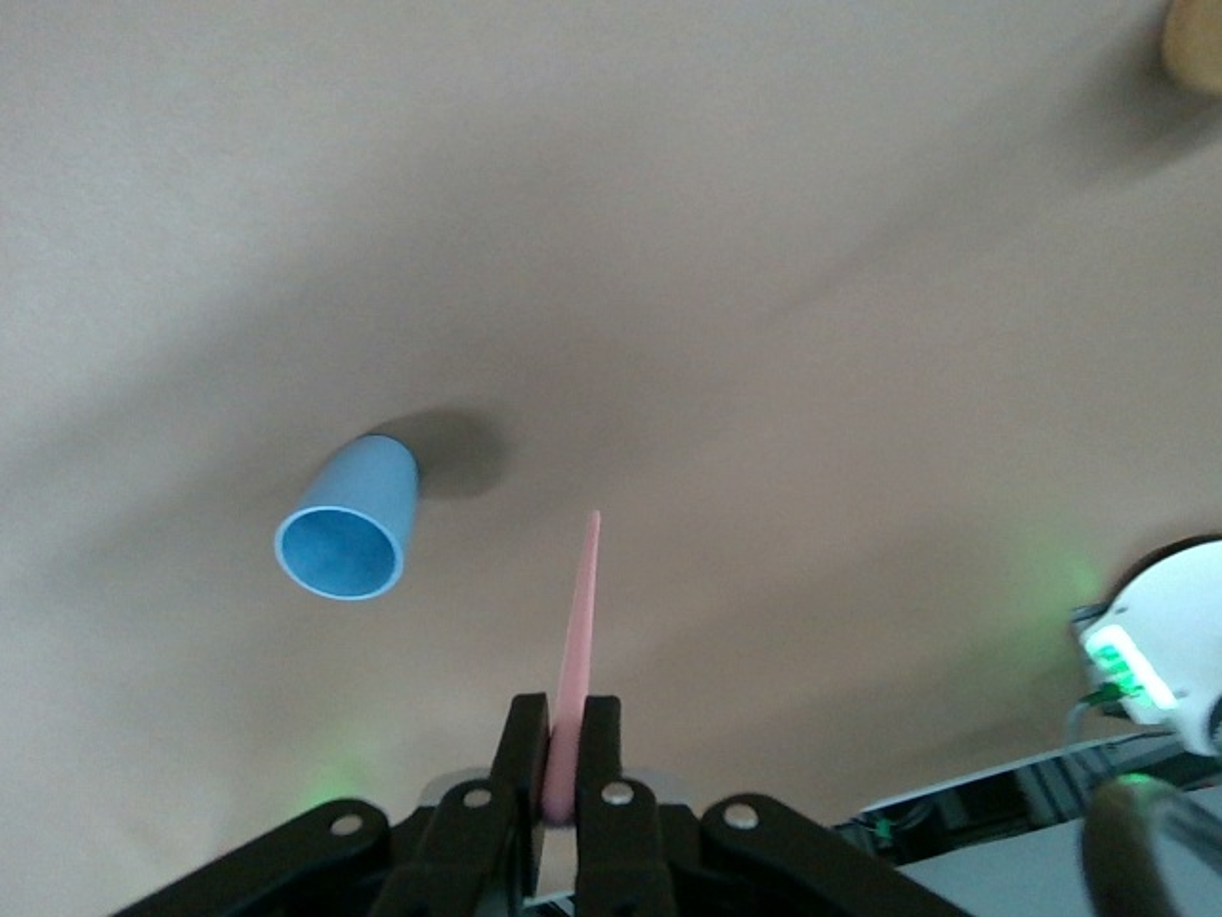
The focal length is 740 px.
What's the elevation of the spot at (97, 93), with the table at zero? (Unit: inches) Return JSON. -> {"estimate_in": 0.0}
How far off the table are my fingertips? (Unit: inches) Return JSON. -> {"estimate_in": 14.0}
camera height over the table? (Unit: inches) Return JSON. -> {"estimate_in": 18.0}
